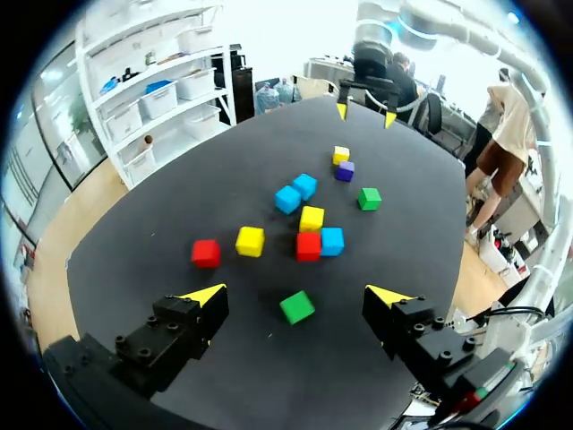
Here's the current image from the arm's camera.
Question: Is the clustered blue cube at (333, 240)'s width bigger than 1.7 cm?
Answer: Yes.

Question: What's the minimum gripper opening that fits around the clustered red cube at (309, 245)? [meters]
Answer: 0.033 m.

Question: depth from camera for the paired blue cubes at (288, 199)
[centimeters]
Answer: 30.0 cm.

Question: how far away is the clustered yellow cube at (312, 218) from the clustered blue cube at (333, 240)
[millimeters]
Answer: 47 mm.

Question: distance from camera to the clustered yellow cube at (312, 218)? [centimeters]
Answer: 28.1 cm.

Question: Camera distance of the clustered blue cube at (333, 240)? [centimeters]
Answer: 26.0 cm.

